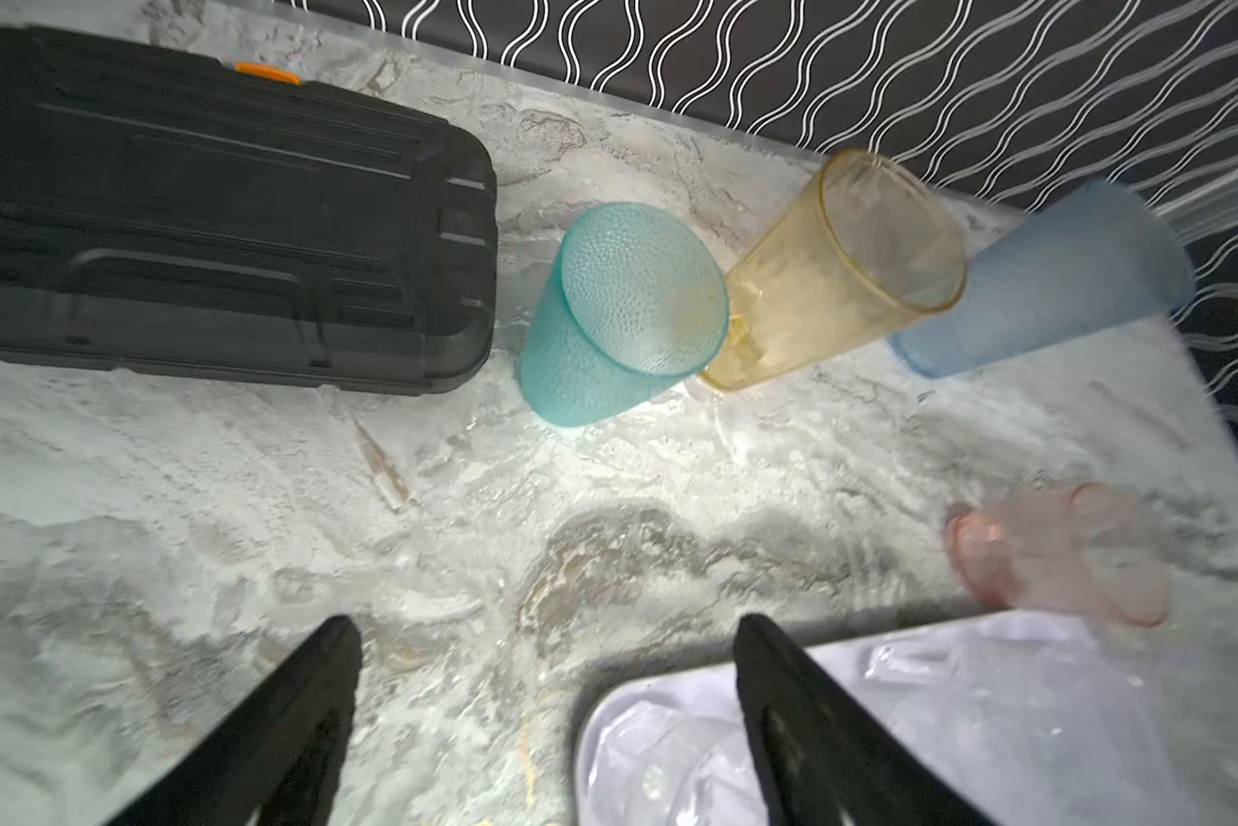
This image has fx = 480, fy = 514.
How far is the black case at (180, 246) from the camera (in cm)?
21.7
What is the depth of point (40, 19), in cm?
28.7
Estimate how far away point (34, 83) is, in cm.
20.7
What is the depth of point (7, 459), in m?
0.213
